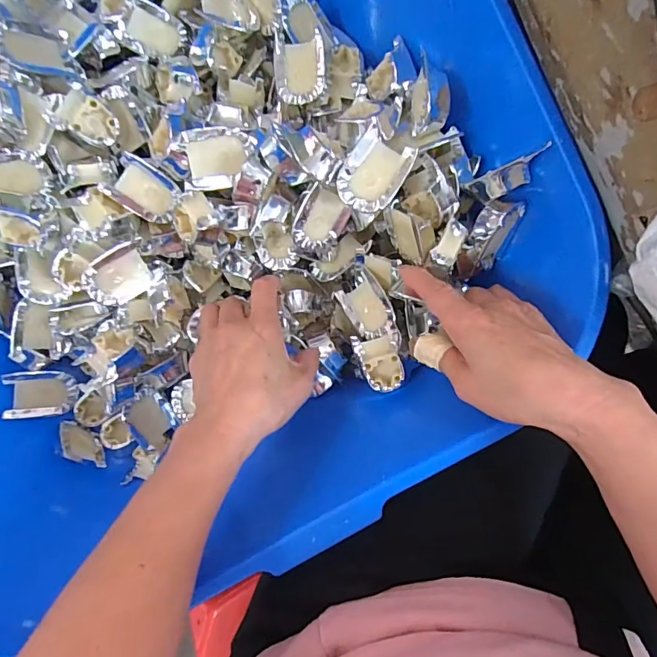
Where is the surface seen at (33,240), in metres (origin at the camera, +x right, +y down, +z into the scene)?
(-0.219, -0.065, 0.328)

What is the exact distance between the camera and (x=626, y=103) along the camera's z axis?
25.5 cm

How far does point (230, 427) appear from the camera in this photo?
271mm

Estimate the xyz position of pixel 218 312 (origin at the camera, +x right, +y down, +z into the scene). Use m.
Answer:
(-0.085, -0.012, 0.343)

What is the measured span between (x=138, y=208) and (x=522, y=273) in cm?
30.1

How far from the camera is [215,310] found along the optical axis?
0.344 metres

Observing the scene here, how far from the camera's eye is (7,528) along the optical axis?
13.01 inches

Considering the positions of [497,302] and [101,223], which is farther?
[101,223]

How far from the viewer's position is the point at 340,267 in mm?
371

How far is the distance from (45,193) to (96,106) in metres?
0.076

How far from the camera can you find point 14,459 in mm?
353

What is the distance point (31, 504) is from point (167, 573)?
0.635 feet

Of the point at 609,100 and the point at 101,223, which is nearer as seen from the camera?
the point at 609,100

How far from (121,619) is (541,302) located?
321 millimetres

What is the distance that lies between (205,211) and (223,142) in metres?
0.050

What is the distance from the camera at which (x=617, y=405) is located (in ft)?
0.749

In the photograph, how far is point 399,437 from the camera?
1.060 ft

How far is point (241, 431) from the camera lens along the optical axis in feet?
0.896

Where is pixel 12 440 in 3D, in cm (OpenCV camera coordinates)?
(-25.7, 9.1, 35.9)

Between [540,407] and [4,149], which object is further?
[4,149]

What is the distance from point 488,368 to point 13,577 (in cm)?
36.0

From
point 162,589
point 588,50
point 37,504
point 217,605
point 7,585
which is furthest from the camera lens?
point 217,605

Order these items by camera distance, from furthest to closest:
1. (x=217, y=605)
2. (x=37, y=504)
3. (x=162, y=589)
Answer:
1. (x=217, y=605)
2. (x=37, y=504)
3. (x=162, y=589)
